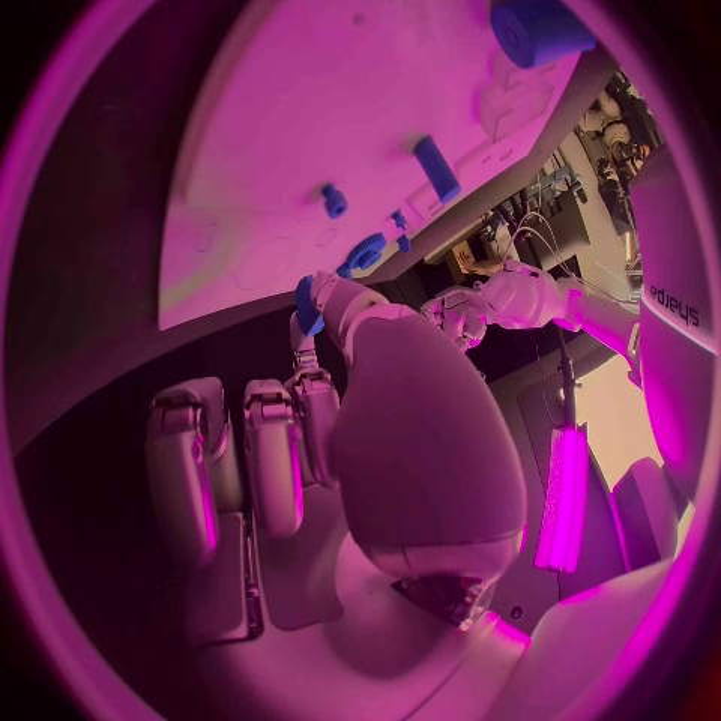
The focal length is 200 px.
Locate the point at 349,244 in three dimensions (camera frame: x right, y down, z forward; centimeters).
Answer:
(-0.6, -11.2, 23.3)

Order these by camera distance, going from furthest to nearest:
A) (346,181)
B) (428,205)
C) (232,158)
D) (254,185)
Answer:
(428,205), (346,181), (254,185), (232,158)

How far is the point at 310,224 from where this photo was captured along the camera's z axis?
149 mm

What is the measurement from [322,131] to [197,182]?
0.054 meters

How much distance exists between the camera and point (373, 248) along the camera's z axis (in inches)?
10.11

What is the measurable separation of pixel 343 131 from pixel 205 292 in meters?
0.133

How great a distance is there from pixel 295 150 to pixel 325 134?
15 mm

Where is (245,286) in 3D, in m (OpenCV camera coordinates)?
(-0.100, -0.054, 0.168)

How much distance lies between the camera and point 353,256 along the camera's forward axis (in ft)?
0.843

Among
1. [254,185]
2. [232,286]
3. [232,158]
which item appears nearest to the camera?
[232,158]

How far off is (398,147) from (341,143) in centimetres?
4.7

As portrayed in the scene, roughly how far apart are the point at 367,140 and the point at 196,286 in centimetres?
13.6

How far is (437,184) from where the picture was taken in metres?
0.109

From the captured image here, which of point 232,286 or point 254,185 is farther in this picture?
point 232,286

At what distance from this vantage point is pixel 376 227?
230mm

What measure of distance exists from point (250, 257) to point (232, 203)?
0.065 meters

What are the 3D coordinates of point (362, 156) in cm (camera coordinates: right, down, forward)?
(0.5, -9.4, 9.7)

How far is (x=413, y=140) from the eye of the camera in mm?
99

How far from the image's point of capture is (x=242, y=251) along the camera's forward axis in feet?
0.407

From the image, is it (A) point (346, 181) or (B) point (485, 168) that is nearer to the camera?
(A) point (346, 181)

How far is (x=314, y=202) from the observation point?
0.377 ft

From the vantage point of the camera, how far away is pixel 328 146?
0.077 m
